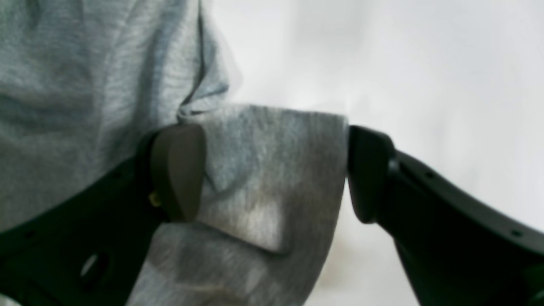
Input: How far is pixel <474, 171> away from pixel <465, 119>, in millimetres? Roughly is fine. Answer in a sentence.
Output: The estimated distance from pixel <465, 119> to pixel <474, 171> is 37 mm.
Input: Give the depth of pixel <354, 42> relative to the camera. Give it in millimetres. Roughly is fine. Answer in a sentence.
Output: The depth of pixel <354, 42> is 159 mm.
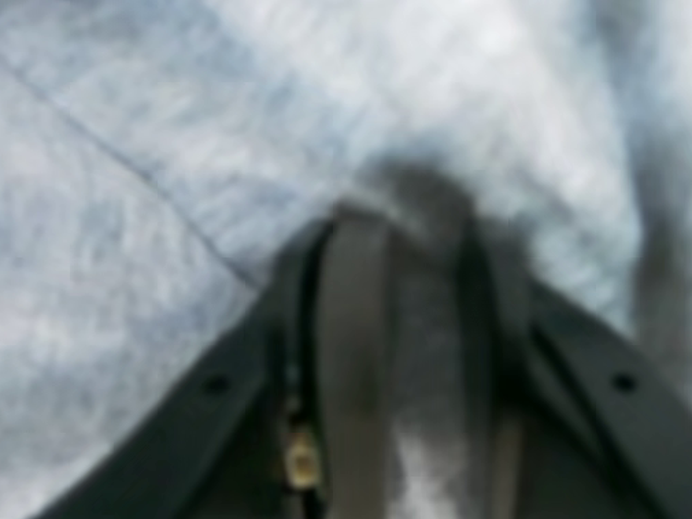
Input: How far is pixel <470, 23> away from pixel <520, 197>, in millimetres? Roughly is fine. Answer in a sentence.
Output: The estimated distance from pixel <520, 197> to pixel <470, 23> is 24 mm.
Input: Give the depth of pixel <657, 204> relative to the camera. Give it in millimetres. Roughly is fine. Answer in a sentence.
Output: The depth of pixel <657, 204> is 100 mm.
